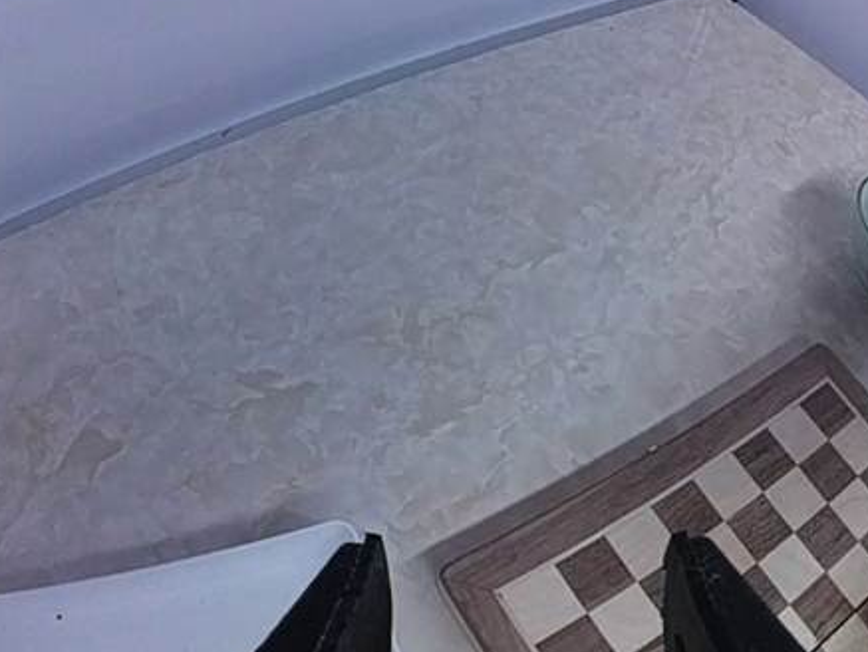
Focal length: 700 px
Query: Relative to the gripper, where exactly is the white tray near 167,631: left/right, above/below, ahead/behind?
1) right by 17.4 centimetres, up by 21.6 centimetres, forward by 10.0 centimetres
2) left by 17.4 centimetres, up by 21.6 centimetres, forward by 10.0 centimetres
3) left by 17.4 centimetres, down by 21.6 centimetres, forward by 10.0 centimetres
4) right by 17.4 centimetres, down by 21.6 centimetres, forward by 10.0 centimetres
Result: 3
